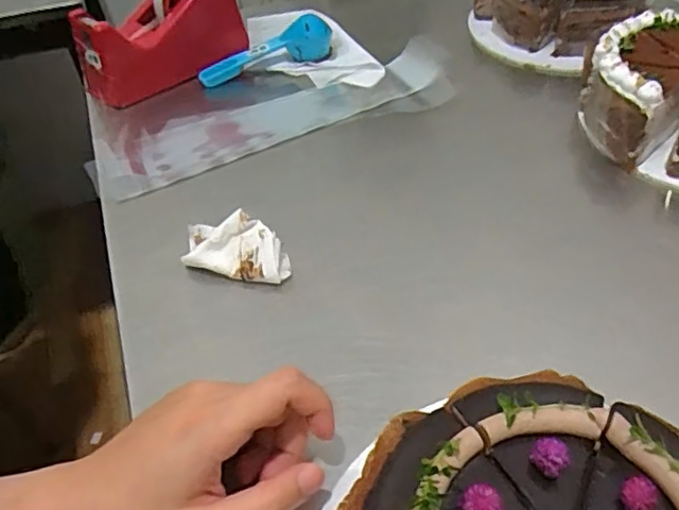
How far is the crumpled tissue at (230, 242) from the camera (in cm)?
41.6
